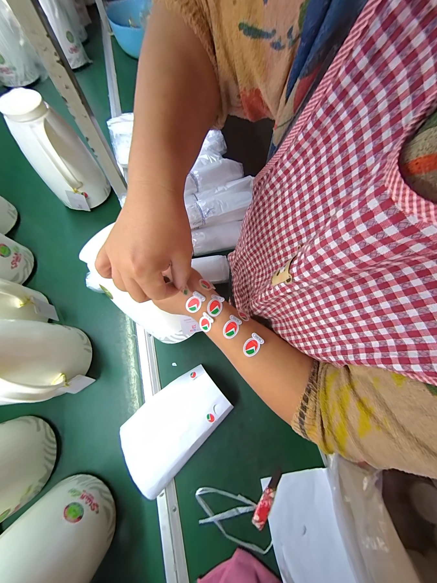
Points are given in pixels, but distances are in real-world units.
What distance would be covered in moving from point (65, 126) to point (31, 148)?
10.7cm

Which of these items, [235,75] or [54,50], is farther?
[54,50]

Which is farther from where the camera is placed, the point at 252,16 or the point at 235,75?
the point at 235,75

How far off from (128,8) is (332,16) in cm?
157.2

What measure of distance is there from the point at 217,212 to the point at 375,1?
0.442m

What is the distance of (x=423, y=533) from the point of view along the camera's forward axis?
1.885 ft

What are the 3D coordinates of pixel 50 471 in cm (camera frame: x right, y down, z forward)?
(-35.4, 38.0, 41.0)

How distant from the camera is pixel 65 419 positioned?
0.455 m

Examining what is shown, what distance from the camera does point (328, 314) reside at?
189mm

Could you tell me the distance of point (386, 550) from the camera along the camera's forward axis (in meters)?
0.310

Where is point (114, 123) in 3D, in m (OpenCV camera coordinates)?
(-0.415, -0.672, 0.777)

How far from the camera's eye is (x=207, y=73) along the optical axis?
19.9 centimetres

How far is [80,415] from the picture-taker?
46.1 cm

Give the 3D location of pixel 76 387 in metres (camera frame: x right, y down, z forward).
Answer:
(-0.320, 0.216, 0.437)

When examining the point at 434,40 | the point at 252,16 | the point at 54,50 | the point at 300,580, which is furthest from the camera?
the point at 300,580

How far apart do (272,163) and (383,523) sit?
1.941ft

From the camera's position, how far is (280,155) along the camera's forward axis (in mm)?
236

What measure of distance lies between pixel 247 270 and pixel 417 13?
0.267 meters

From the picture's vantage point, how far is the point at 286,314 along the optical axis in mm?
247

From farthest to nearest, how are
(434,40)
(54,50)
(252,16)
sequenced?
(54,50) > (252,16) > (434,40)

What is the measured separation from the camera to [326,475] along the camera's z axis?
1.337 feet

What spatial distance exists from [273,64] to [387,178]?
0.168m
